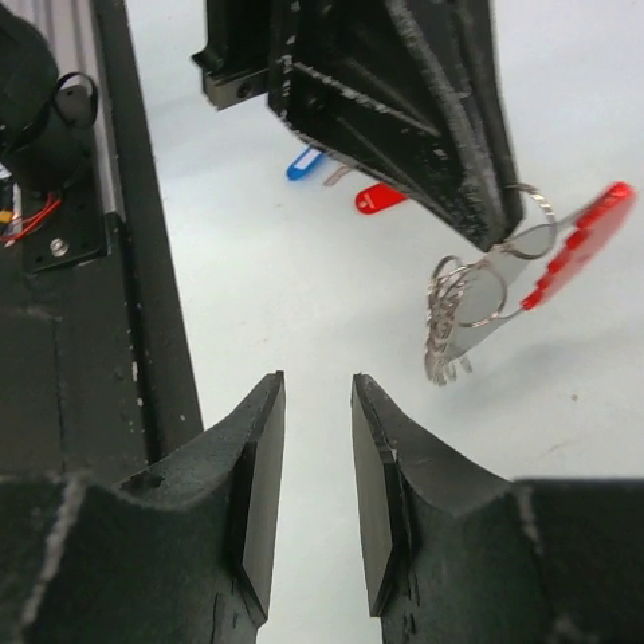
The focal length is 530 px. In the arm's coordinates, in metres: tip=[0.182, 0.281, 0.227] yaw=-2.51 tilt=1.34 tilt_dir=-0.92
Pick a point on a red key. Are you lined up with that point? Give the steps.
Red key: pixel (376, 197)
Going straight down, the gripper lands at: (356, 492)
Offset right in the picture ≈ 0.024 m
Offset up in the picture ≈ 0.225 m
Picture right, in the arm's axes = (cos(yaw), sin(yaw)) = (cos(-2.51), sin(-2.51)) = (-0.807, -0.590)
Picture up, in the arm's axes = (-sin(yaw), cos(yaw)) = (0.590, -0.807)
Move = offset right · picture right + offset up · picture up = 0.024 · (-0.807, -0.590) + 0.225 · (0.590, -0.807) = (0.113, -0.196) m
Target = tip + move = (0.182, 0.281) + (0.113, -0.196) = (0.295, 0.085) m
Distance to move = √(0.113² + (-0.196)²) = 0.226 m
Lined up (within 0.02 m)? 0.226 ≥ 0.02, so no
